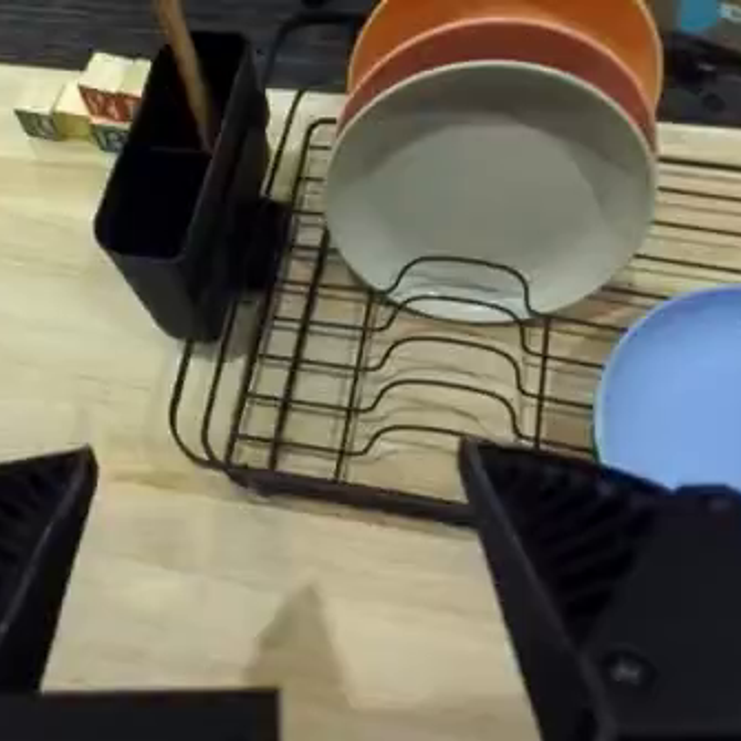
Hey, how wide's the white plate at (489, 180)? Answer in inches.
6.8

Could you tell me how far apart the white plate at (489, 180) and the orange plate at (501, 34) really are? Answer in inches.
3.2

What distance separates the orange plate at (501, 34) from the camera? Answer in inches.
15.4

camera to the white plate at (489, 180) distance pls
Answer in inches.
17.8

